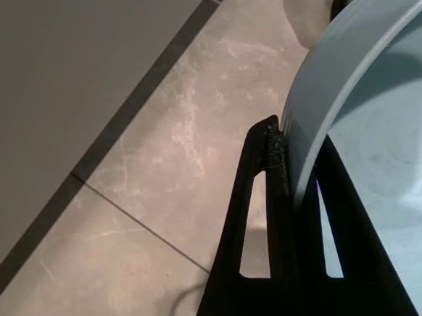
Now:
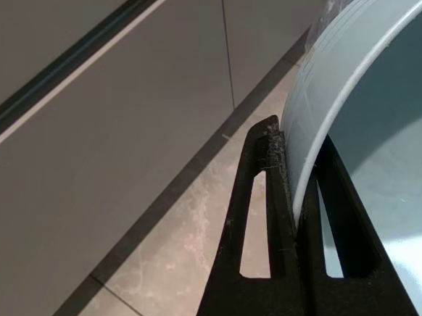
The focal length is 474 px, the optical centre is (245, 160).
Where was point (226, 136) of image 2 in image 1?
[216, 0]
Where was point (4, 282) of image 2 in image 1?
out of view
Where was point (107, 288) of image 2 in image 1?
[89, 186]
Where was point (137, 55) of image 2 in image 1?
out of view
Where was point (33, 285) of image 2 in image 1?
out of view
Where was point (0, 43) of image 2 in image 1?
out of view
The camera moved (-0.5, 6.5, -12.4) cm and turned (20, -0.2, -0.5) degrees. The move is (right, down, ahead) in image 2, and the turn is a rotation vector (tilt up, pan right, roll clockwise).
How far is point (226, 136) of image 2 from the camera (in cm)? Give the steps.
Same point in image 1: (216, 0)
Lens distortion: small
With the camera's turn undone = (216, 0) rotated by (-20, 0.2, 0.5) degrees = (220, 171)
Parallax in y = 171 - 136 = 35 px
Pixels from centre = 171 - 160 = 11 px
Depth = (focal length * move down - pixels from centre * move ahead) / parallax = (474 * 6.5 - 11 * (-12.4)) / 35 = (3081 - (-136.4)) / 35 = 3217.4 / 35 = 91.9 cm
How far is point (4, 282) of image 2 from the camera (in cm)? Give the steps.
Same point in image 1: out of view, so can't triangulate
Depth by eye: about 52.8 cm
